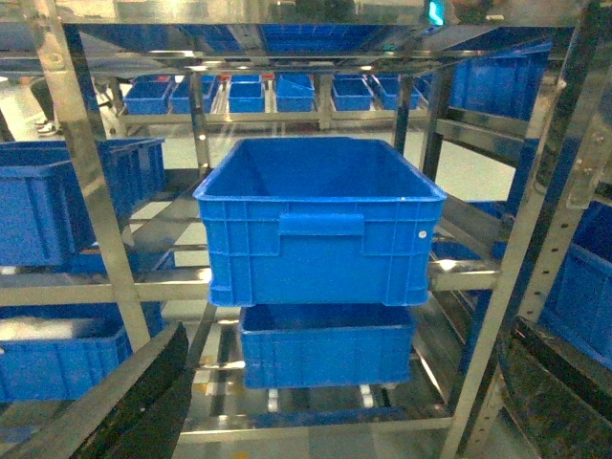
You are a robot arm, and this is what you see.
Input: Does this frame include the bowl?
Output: no
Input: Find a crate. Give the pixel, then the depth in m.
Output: column 320, row 220, 0.47 metres
